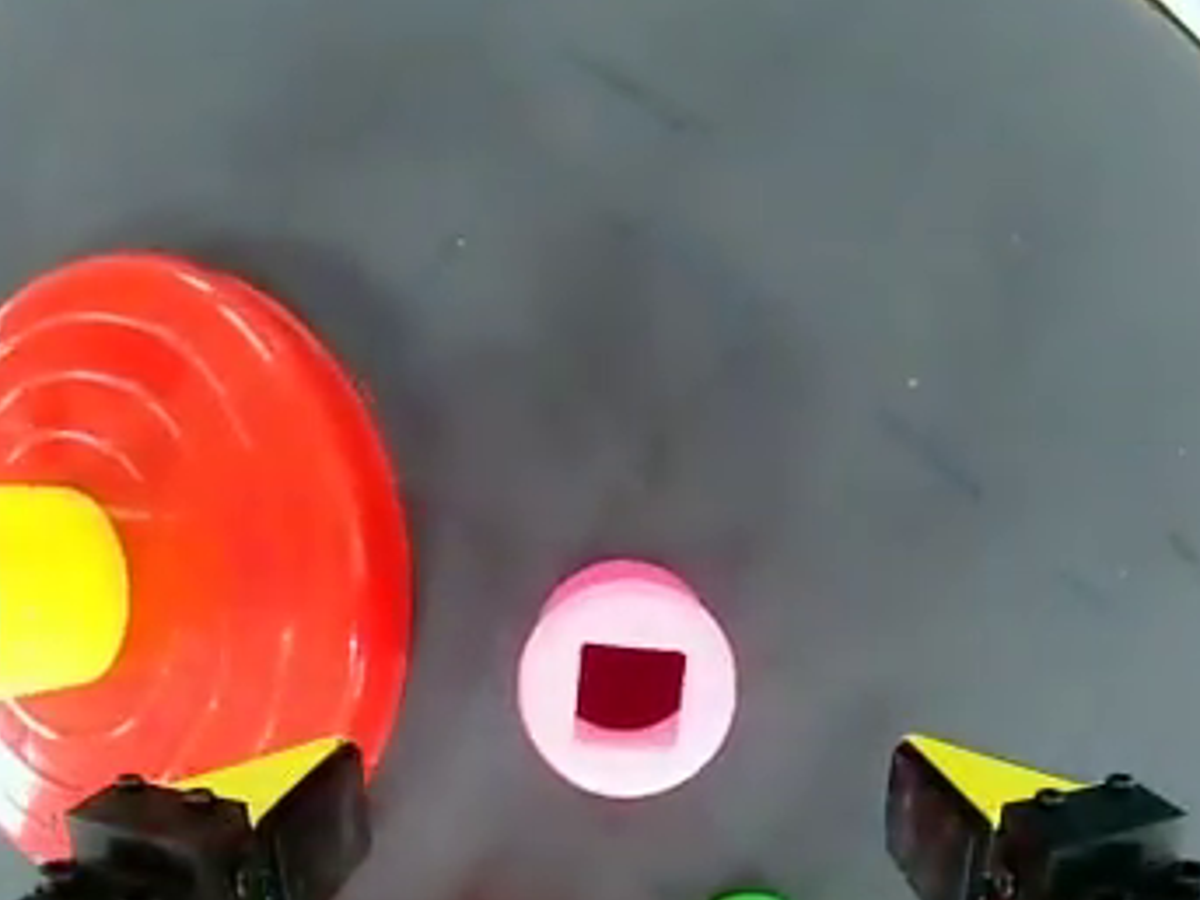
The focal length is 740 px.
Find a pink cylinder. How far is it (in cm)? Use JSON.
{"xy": [624, 698], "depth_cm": 11.6}
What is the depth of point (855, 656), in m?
0.17
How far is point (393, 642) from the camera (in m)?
0.16
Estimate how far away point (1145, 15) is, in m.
0.19
